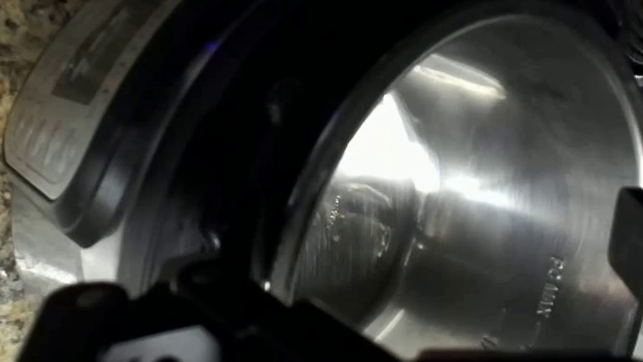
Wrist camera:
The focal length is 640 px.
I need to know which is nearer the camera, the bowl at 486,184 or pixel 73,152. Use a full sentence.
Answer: Of the two, the bowl at 486,184 and pixel 73,152, the one nearest the camera is pixel 73,152.
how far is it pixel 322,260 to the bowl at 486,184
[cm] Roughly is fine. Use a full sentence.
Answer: Between pixel 322,260 and the bowl at 486,184, the distance is 9 centimetres.
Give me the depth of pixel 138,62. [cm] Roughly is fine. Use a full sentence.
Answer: Relative to the camera, pixel 138,62 sits at a depth of 18 centimetres.
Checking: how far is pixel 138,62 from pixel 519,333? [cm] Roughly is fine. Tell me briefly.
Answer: Between pixel 138,62 and pixel 519,333, the distance is 22 centimetres.
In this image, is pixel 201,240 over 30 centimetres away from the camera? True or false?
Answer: False.
